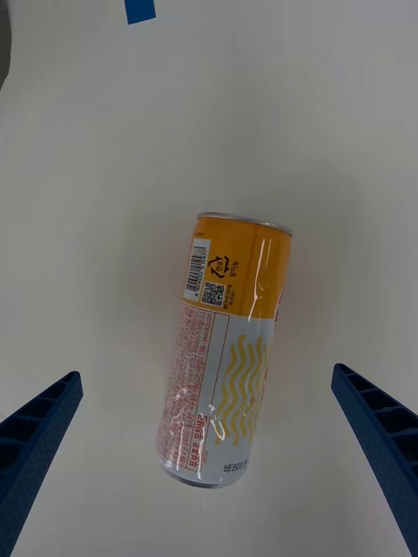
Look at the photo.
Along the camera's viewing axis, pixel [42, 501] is 228 millimeters out.
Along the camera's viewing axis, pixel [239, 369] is 163 millimeters out.
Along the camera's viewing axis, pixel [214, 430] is 163 millimeters out.
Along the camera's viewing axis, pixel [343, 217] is 203 millimeters out.
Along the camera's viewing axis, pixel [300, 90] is 205 millimeters out.
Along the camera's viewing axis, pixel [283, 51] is 206 millimeters out.
